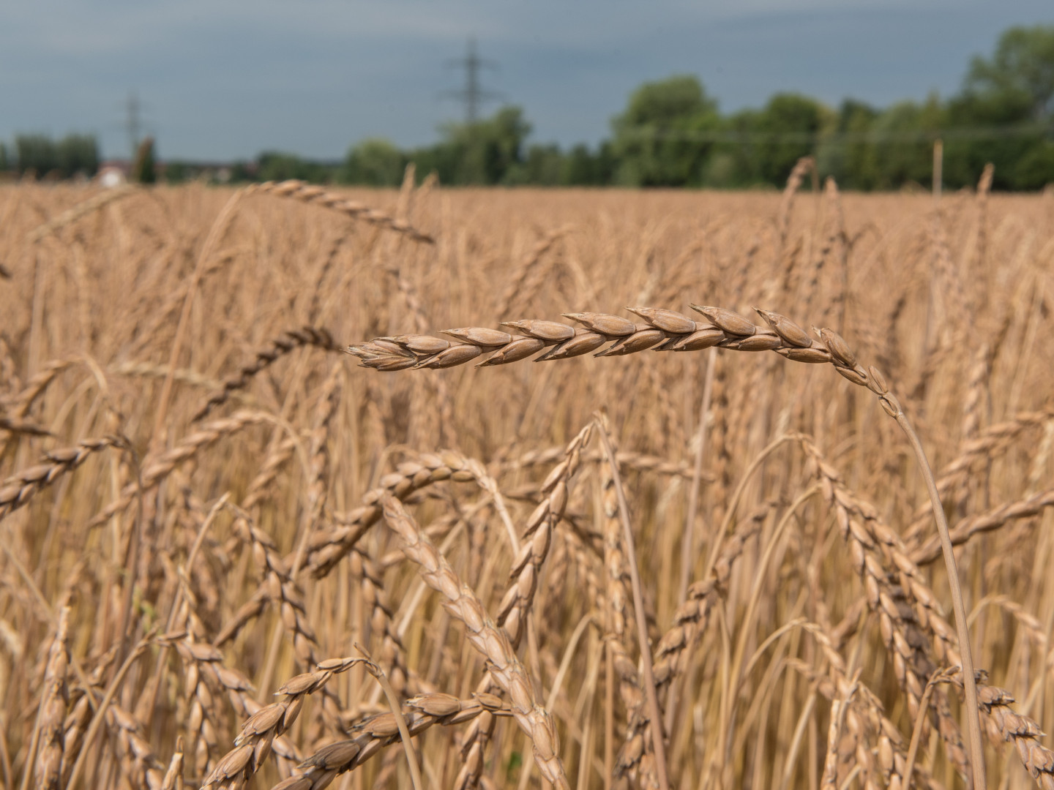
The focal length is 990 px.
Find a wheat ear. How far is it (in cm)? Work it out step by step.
Pixel: (337, 205)
Edge pixels: (247, 186), (435, 241)
Span in the image = √((435 - 247)² + (241 - 186)²) = 196 px
True span ≈ 12.0 cm
Depth = focal length × true span / span in the image = 990 × 12.0 / 196 = 60.6 cm
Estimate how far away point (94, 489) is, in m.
0.644
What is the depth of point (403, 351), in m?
0.549
